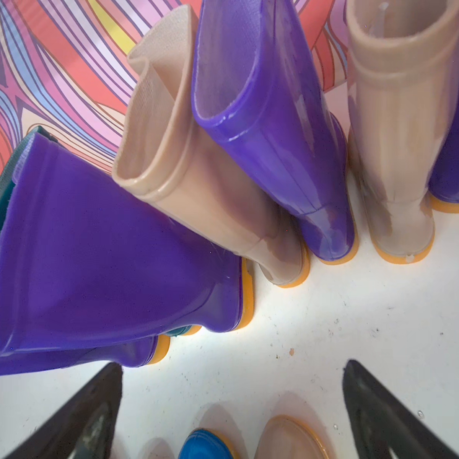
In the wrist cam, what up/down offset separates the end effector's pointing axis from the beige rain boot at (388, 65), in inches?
up 3.8 inches
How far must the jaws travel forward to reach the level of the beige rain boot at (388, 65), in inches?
1.8 inches
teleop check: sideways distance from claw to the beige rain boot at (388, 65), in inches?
right 2.2 inches
